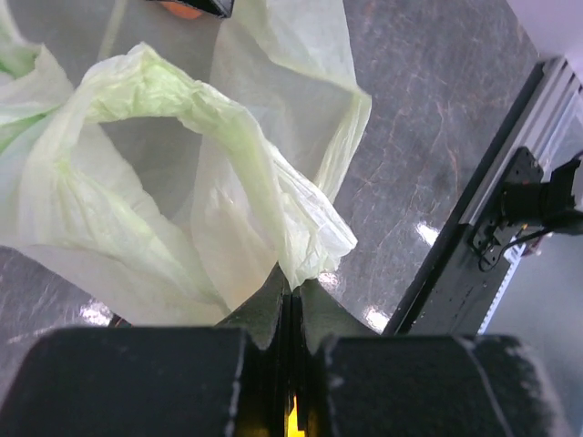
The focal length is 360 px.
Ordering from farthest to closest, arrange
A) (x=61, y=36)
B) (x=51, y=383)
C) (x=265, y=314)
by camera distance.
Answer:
(x=61, y=36) → (x=265, y=314) → (x=51, y=383)

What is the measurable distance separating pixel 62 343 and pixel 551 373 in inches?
30.75

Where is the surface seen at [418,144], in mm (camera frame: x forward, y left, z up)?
(487, -166, 103)

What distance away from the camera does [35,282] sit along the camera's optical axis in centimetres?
30.4

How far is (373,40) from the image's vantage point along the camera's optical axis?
0.46 meters

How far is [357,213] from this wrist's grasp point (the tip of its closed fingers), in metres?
0.31

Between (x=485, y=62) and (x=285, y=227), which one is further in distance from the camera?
(x=485, y=62)

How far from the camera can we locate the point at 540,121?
23.66 inches

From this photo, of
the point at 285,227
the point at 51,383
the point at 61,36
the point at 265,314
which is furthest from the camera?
the point at 61,36

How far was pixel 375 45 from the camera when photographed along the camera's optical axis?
1.501 ft

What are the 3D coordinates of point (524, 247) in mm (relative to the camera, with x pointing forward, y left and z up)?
(581, -373, -45)

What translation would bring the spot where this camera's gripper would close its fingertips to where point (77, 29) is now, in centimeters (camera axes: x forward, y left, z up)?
(16.8, 19.5, 18.9)

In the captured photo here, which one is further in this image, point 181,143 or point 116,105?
point 181,143

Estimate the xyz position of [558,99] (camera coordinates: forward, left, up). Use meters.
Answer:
(0.623, -0.463, 0.212)

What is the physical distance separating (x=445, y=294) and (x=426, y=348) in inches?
20.52

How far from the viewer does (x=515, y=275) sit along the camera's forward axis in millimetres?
571

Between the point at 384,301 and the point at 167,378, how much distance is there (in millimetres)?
459

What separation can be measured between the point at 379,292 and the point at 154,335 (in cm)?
44.9

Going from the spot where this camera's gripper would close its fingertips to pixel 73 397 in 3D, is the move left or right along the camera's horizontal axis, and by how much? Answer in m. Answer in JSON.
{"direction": "left", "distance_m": 0.017}

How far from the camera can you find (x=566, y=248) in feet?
2.08

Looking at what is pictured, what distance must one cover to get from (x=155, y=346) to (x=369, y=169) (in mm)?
438

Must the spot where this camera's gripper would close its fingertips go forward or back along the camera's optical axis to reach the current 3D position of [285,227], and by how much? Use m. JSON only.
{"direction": "back", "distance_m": 0.028}

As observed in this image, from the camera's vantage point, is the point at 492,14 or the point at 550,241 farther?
the point at 550,241

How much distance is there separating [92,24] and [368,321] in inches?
17.06

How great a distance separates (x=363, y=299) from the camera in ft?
1.47

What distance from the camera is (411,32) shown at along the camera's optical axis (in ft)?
1.58

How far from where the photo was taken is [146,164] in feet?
1.13
